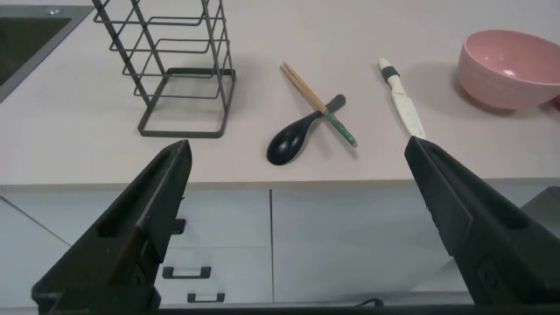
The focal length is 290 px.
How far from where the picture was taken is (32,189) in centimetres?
35.6

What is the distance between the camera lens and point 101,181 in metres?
0.347

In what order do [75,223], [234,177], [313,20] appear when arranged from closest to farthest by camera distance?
[234,177] < [75,223] < [313,20]

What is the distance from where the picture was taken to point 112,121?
0.415 metres

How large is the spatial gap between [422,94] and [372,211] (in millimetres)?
214

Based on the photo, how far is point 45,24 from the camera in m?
0.625

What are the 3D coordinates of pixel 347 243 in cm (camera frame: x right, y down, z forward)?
(13.4, 15.8, 54.9)

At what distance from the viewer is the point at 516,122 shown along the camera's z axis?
43.6 centimetres

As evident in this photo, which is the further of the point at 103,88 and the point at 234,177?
the point at 103,88

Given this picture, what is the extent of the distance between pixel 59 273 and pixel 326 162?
0.324m

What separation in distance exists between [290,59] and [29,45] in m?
0.518

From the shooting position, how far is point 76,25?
612 millimetres

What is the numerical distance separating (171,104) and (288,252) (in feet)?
1.162

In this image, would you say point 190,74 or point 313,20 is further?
point 313,20

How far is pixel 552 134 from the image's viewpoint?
0.421m

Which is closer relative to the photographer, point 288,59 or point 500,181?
point 500,181

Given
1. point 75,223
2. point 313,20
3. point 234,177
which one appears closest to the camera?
point 234,177

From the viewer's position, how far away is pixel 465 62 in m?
0.424

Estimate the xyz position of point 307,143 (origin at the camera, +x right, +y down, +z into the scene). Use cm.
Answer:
(4.0, -2.3, 39.0)

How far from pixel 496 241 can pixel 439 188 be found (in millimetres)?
29

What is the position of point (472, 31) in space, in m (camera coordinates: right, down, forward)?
(0.447, -0.299, 0.652)

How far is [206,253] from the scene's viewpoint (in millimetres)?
571

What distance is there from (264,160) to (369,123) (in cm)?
16.8
